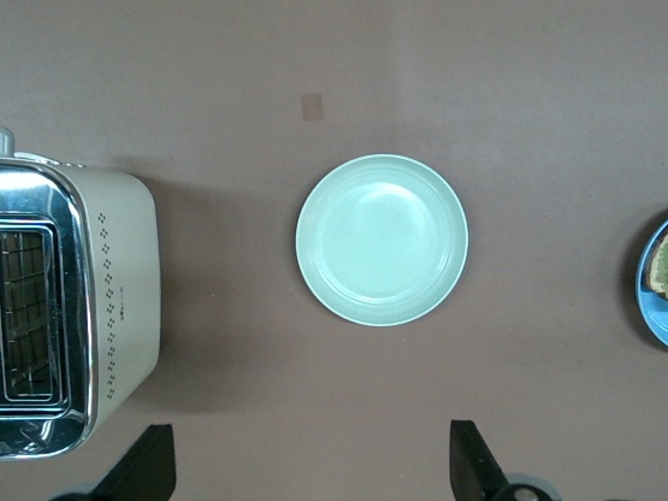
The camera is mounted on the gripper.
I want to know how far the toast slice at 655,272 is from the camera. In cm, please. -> 56.3 cm
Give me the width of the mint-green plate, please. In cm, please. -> 19.8 cm
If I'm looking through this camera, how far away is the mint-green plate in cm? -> 55.3 cm
